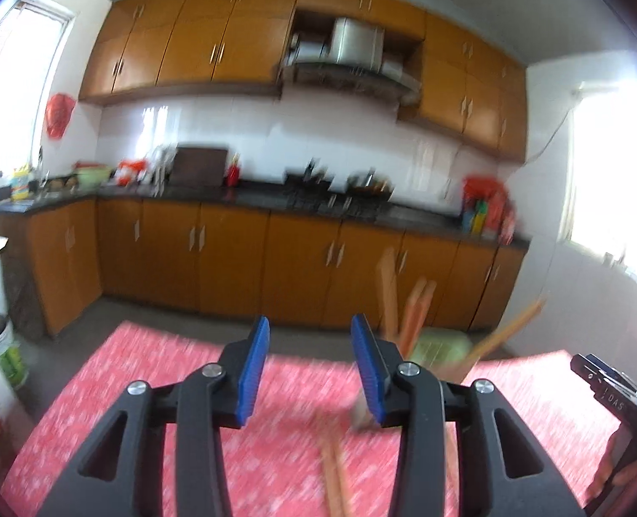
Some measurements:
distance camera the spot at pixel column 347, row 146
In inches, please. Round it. 69 in.
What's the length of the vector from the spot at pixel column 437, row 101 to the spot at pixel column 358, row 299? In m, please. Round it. 1.41 m.
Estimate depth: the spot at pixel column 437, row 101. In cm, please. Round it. 135 cm.
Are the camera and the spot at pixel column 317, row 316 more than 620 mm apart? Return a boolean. True
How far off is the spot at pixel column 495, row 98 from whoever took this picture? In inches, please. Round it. 53 in.
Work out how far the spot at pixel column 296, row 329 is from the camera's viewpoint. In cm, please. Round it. 157 cm.
